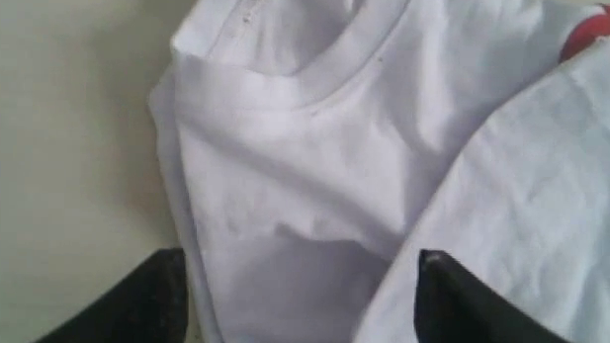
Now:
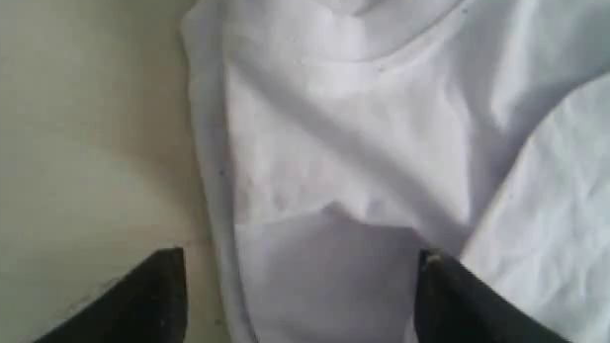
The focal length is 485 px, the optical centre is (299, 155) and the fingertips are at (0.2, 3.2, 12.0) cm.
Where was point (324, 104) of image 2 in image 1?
[260, 146]
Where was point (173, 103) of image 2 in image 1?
[148, 161]
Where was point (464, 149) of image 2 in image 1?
[398, 170]
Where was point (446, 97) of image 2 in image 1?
[378, 129]
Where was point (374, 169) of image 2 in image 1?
[313, 193]
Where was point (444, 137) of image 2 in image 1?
[378, 162]
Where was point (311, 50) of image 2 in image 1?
[244, 107]
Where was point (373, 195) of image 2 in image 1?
[317, 215]
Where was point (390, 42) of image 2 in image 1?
[320, 92]
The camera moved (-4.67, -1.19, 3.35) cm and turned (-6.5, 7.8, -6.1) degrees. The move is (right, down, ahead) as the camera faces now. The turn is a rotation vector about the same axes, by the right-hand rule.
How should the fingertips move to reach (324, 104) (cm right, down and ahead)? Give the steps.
Same point in image 1: (260, 146)
Lens distortion: small
Without the rotation = (260, 146) rotated by (6.5, -7.8, 6.1) degrees = (196, 82)
Disparity in x = 196 - 324 = -128 px
Pixels from centre = 196 - 299 = -103 px
Depth = (focal length × move right - pixels from centre × move ahead) / disparity = (485 × (-4.67) - (-103) × 3.35) / (-128) = (-2264.95 - (-345.05)) / (-128) = -1919.9 / (-128) = 15.0 cm
Right of the camera = (x - centre x) × depth / focal length = (324 - 299) × 15.0 / 485 = 0.8 cm
Down from the camera = (y - centre y) × depth / focal length = (104 - 155) × 15.0 / 485 = -1.6 cm
From the fingertips = (right, down, depth) - fingertips = (0.8, -1.6, 15.0) - (0.2, 3.2, 12.0) = (0.6, -4.8, 3.0) cm
Would closing now pinch that exact spot? no
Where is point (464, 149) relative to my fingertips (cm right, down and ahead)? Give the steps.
Same point in image 1: (398, 170)
Lens distortion: small
Without the rotation = (398, 170) rotated by (6.5, -7.8, 6.1) degrees = (332, 122)
Disparity in x = 332 - 464 = -132 px
Pixels from centre = 332 - 299 = 33 px
Depth = (focal length × move right - pixels from centre × move ahead) / disparity = (485 × (-4.67) - 33 × 3.35) / (-132) = (-2264.95 - 110.55) / (-132) = -2375.5 / (-132) = 18.0 cm
Right of the camera = (x - centre x) × depth / focal length = (464 - 299) × 18.0 / 485 = 6.1 cm
Down from the camera = (y - centre y) × depth / focal length = (149 - 155) × 18.0 / 485 = -0.2 cm
From the fingertips = (right, down, depth) - fingertips = (6.1, -0.2, 18.0) - (0.2, 3.2, 12.0) = (5.9, -3.4, 6.0) cm
Would closing now pinch that exact spot? no
